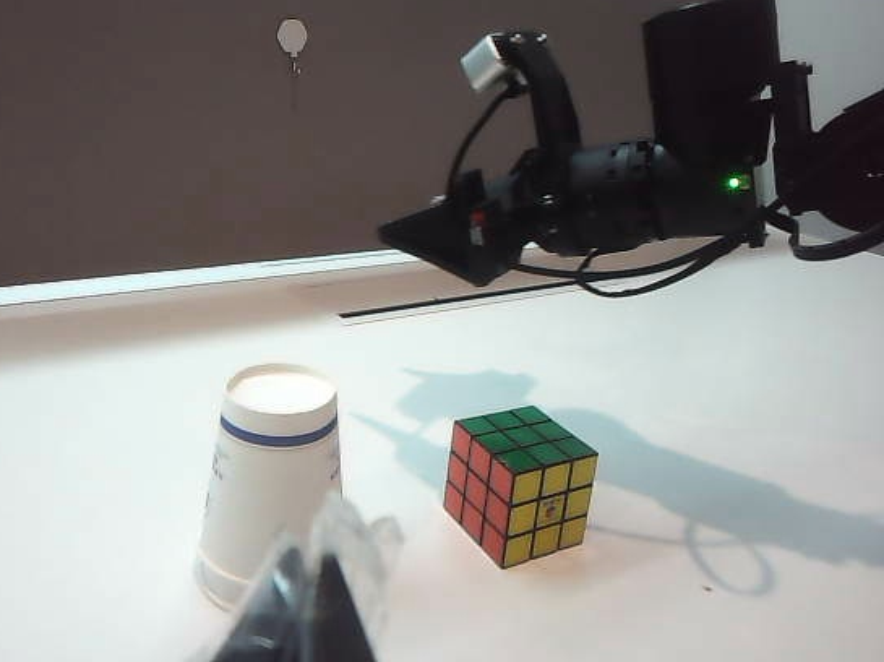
Quick one: tapping the paper cup to move it farther from the puzzle cube at pixel (x=521, y=474). right or left side, as seen in the image? -> right
If the image is split into two equal columns numbered 0 and 1 from the left, which holds the paper cup, column 1 or column 0? -> column 0
